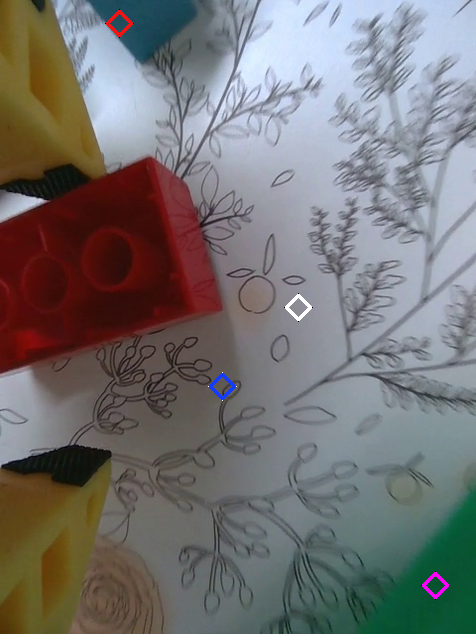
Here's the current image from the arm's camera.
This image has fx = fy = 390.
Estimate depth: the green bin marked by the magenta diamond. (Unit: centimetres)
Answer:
That's 8.5 cm.
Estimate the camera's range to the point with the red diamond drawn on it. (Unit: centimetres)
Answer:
Depth: 8.9 cm.
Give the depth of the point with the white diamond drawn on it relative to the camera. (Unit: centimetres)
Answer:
9.1 cm, roughly.
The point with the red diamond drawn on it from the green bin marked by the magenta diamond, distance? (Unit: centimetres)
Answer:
They're about 14.7 cm apart.
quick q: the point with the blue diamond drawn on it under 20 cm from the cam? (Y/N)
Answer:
Y.
